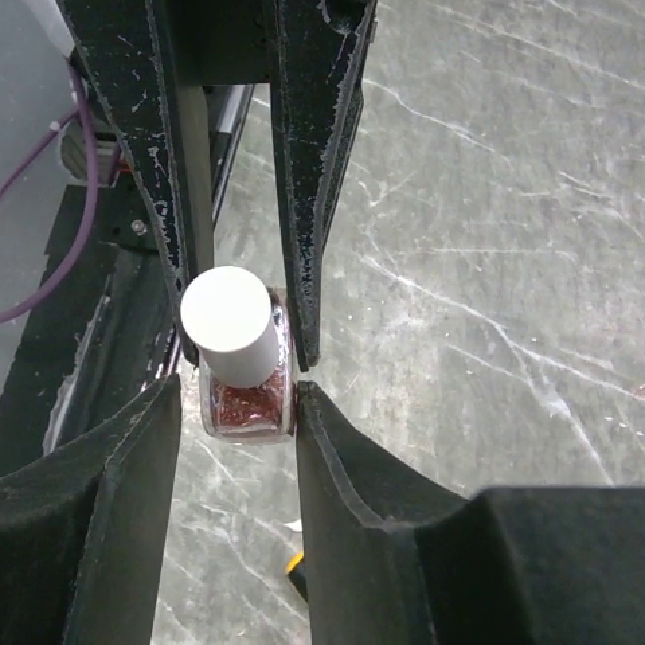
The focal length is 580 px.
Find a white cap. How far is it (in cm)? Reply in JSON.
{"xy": [225, 305], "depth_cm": 9.9}
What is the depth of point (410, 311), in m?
0.419
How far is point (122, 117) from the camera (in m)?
0.112
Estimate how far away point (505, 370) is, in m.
0.396
